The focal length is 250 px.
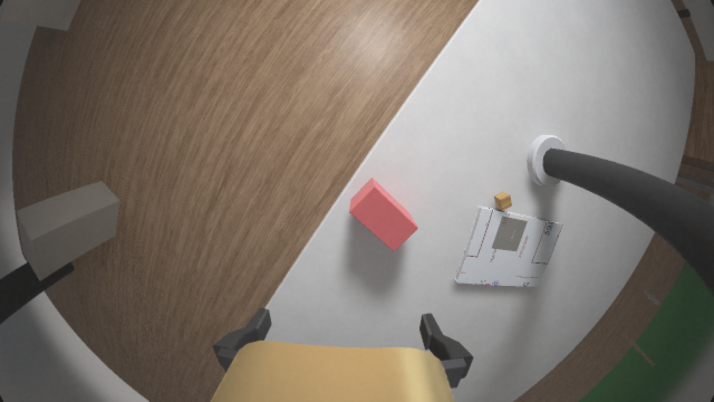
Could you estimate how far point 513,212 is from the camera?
378 mm

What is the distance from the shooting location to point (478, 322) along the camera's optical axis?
44.1 cm

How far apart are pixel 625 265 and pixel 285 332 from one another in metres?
0.93

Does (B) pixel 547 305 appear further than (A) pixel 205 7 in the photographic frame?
No

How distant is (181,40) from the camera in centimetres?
88.5

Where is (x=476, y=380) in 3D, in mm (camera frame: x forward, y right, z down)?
(501, 319, 476)

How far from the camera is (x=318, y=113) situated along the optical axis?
39.33 inches

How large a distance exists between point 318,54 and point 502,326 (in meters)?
1.12

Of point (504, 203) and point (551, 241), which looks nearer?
point (504, 203)

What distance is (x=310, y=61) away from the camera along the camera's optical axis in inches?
37.00

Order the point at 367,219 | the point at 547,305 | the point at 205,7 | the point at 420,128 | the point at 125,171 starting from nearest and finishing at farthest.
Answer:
the point at 367,219
the point at 420,128
the point at 547,305
the point at 205,7
the point at 125,171

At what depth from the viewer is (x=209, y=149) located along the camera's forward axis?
1038 mm

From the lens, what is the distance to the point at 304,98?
0.98 meters

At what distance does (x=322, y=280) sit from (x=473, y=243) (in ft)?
0.85

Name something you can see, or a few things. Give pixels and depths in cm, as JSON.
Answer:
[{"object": "book", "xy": [507, 249], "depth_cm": 38.2}, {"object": "cube", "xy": [503, 201], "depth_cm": 35.2}, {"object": "block", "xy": [382, 214], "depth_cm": 31.3}]

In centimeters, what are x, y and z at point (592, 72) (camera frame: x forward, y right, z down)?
(30.0, 47.3, -25.8)

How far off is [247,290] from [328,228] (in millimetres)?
1112

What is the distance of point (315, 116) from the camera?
3.290ft
